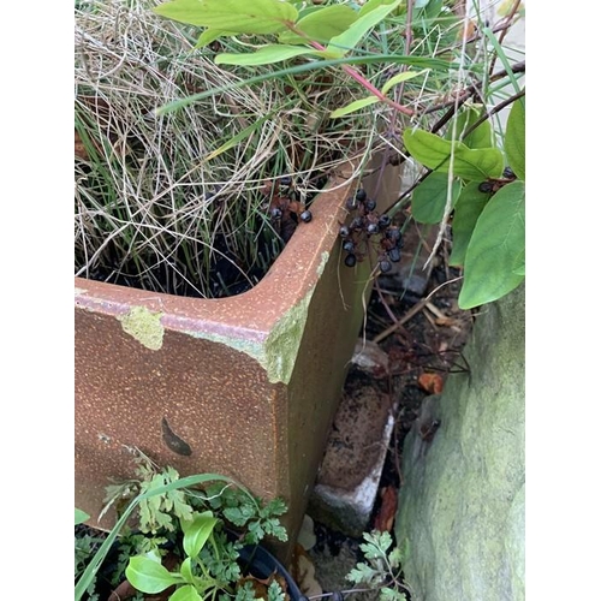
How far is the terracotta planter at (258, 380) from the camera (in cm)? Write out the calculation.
Opposite edges: (384, 158), (275, 549)
Actual size: about 35.3 cm
Apparent size = sqrt((384 - 275)^2 + (549 - 158)^2) = 406 px
Focal length: about 610 px
Depth = focal length * actual size / apparent size = 610 * 35.3 / 406 = 53.0 cm
